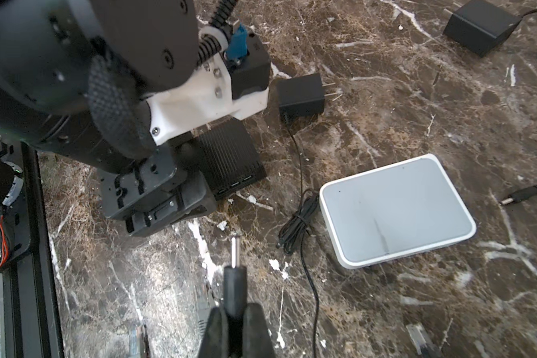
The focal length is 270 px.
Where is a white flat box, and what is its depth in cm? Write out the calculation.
Location: (396, 212)
Edges: (327, 230), (459, 194)
Size in pixels = sqrt((459 - 327)^2 + (230 - 194)^2) = 137 px
Actual size ≈ 10.7 cm
Depth = focal length * actual size / size in pixels = 270 * 10.7 / 137 = 21.1 cm
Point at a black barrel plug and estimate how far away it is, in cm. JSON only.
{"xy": [234, 277], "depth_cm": 8.8}
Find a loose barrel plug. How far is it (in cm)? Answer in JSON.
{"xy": [521, 195], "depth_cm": 22.4}
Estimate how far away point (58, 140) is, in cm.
14.3
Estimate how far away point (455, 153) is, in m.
0.250
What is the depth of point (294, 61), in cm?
33.9
